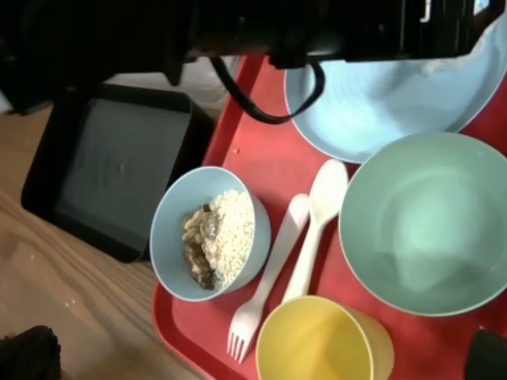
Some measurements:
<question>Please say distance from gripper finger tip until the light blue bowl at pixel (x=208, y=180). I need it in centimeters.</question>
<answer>Around 31.6 centimeters</answer>
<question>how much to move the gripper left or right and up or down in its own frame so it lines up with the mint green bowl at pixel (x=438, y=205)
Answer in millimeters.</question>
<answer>Right: 129 millimeters, then down: 69 millimeters</answer>
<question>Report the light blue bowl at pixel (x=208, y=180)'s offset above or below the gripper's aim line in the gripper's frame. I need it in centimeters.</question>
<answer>Down: 8.6 centimeters</answer>
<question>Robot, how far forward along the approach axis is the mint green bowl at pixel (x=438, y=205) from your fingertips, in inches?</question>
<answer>Around 8.3 inches</answer>
